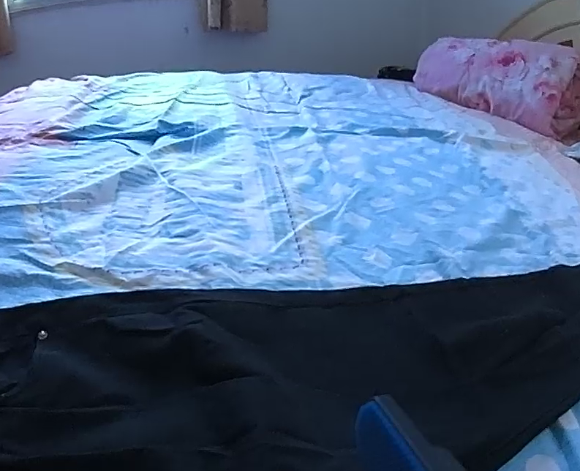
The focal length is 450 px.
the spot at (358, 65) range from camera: 225 centimetres
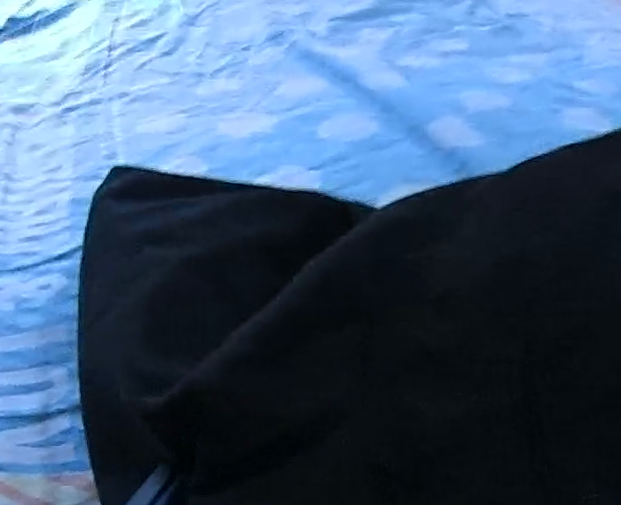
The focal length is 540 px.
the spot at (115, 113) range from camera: 33 centimetres
